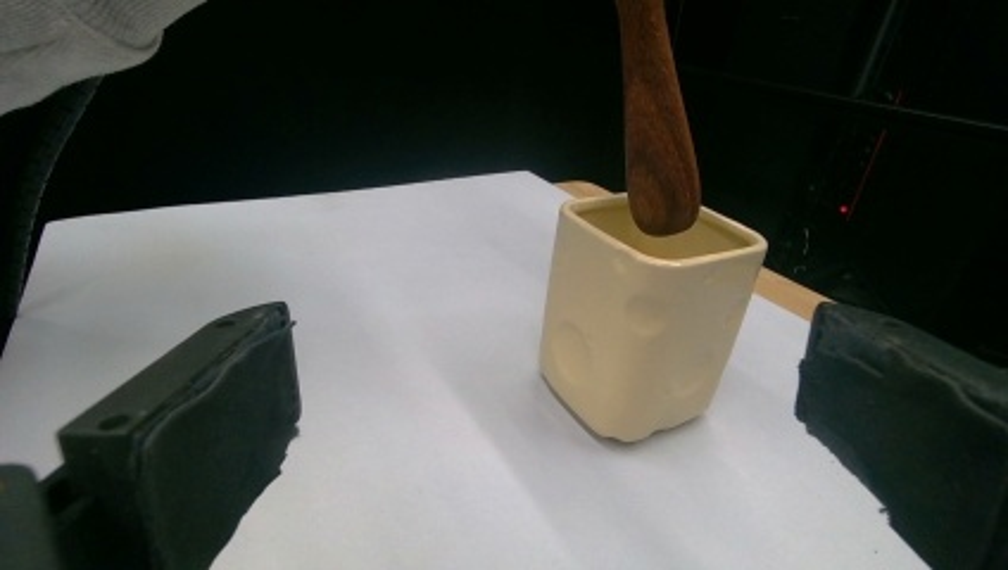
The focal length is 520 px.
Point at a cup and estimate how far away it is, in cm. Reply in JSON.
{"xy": [650, 293], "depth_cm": 22.0}
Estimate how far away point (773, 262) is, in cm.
164.9
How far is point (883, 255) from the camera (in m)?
1.58
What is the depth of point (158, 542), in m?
0.06
